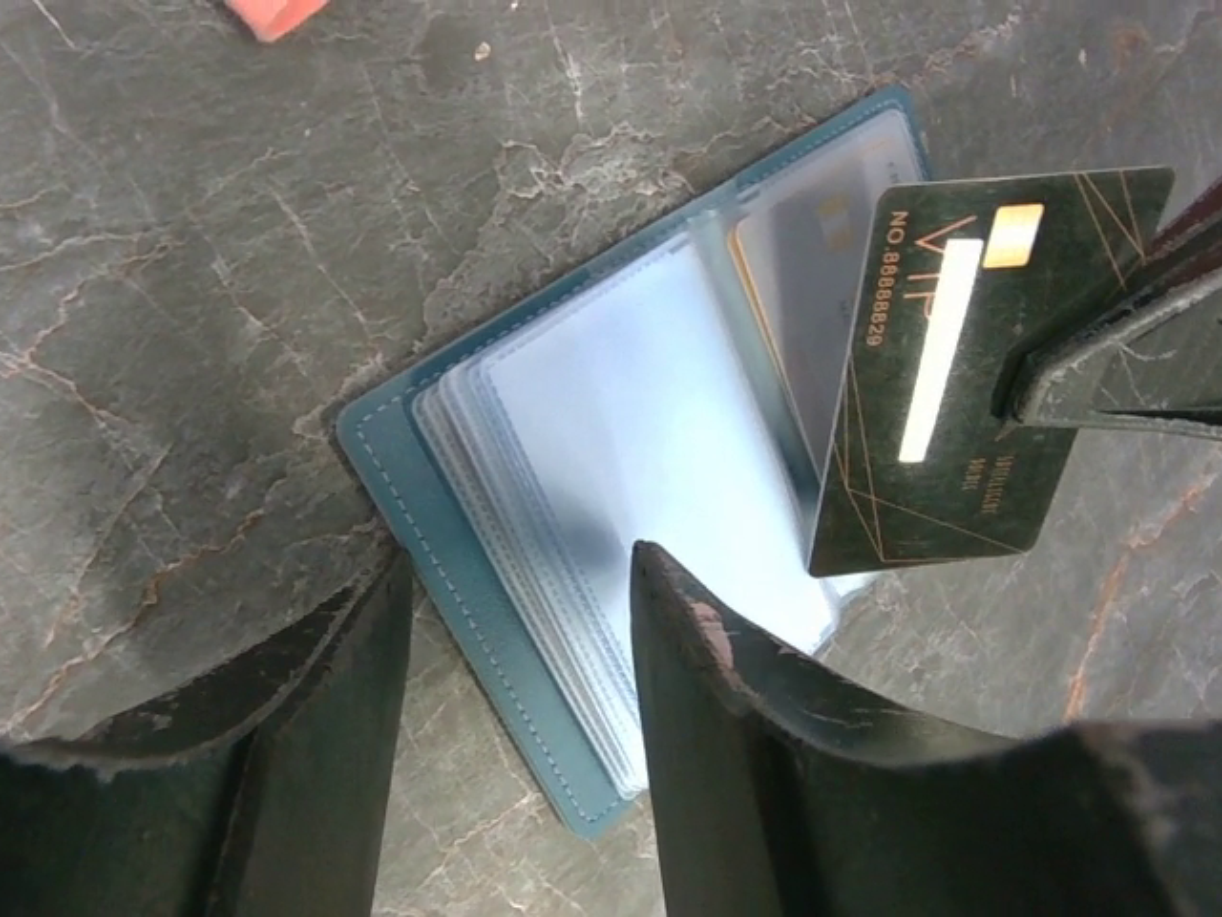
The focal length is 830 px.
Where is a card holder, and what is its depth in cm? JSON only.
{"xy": [461, 440], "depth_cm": 15.2}
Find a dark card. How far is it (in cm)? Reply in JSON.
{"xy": [1005, 256], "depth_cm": 14.5}
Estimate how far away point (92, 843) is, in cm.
4.6
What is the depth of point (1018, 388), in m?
0.16
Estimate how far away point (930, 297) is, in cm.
14.8
